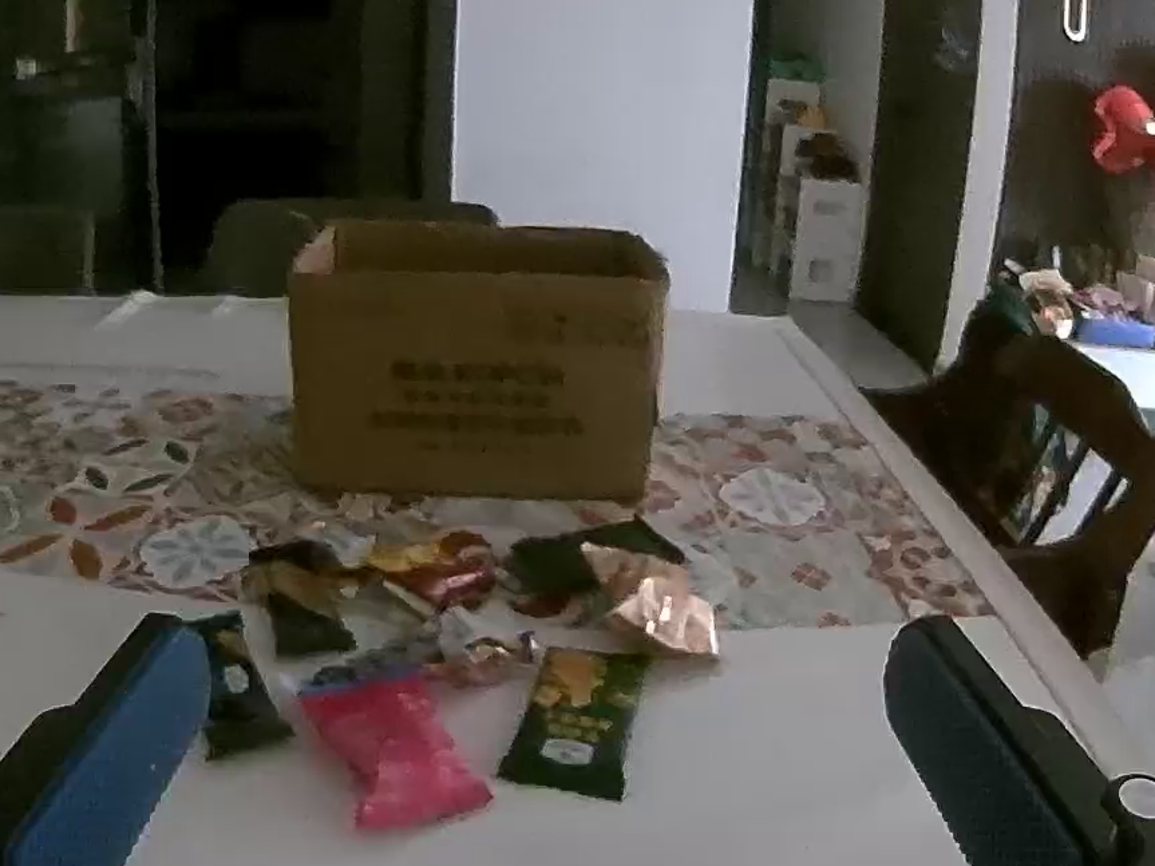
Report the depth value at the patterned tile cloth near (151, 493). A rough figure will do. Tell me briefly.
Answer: Looks like 51 centimeters.
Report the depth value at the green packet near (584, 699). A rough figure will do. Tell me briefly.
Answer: Looks like 35 centimeters.
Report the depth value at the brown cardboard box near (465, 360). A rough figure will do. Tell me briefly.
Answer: Looks like 49 centimeters.
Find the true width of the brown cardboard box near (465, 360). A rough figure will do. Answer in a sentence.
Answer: It's about 23 centimeters across.
